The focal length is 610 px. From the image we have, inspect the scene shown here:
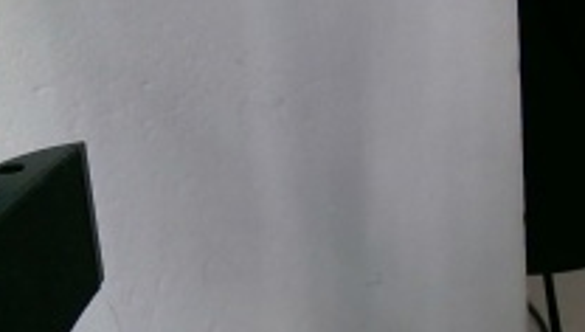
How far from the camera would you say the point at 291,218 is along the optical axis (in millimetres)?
238

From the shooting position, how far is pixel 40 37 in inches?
8.82

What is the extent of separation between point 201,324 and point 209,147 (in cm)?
7.4

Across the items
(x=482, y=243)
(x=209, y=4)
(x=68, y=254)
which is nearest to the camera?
(x=68, y=254)

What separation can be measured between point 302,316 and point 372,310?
1.13 inches

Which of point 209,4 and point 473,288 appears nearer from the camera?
point 209,4

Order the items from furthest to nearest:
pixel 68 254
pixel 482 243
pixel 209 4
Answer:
pixel 482 243
pixel 209 4
pixel 68 254

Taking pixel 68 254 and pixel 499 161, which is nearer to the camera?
pixel 68 254

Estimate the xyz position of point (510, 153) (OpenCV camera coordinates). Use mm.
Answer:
(84, -5, 229)

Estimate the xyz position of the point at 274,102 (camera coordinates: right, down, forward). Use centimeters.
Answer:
(-0.6, -2.4, 22.7)

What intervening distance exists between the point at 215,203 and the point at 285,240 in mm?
31

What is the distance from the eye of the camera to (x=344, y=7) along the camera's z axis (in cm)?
21.7

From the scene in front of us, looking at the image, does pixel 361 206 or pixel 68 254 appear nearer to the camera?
pixel 68 254

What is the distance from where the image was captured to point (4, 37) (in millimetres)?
225

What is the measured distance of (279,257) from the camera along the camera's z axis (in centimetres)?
24.3

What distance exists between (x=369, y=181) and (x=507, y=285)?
72 mm

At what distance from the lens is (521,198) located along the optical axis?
23.4 centimetres

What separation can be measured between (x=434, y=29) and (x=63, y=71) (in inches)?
5.37

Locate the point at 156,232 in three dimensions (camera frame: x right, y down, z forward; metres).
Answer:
(-0.053, 0.026, 0.242)

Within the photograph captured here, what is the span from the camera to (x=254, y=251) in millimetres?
243

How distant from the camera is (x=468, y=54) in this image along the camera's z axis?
0.220 meters

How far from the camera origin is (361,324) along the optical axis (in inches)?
9.81

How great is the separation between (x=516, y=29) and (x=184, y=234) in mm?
148
